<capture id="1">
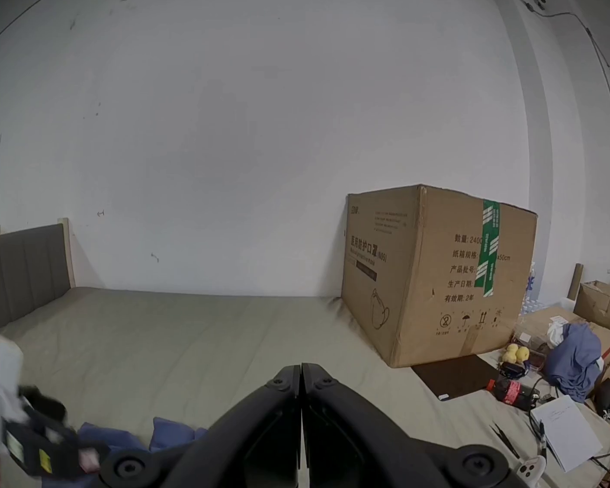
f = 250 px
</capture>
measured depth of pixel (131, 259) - 40.5in
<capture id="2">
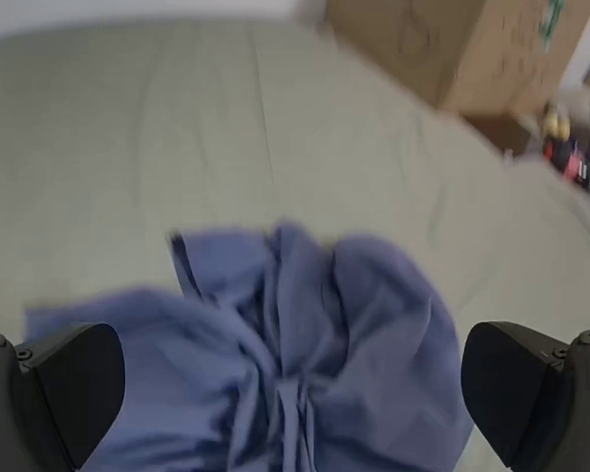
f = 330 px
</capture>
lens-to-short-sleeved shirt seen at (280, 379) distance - 10.2in
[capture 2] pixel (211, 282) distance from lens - 11.7in
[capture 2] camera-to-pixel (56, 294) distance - 10.4in
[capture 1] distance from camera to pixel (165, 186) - 39.7in
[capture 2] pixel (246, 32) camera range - 28.8in
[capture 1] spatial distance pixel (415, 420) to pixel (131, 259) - 51.3in
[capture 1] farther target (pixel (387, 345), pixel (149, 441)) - pixel (387, 345)
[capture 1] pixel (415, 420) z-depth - 15.5in
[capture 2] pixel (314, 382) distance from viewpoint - 10.1in
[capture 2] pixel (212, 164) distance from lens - 16.0in
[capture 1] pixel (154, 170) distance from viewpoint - 38.9in
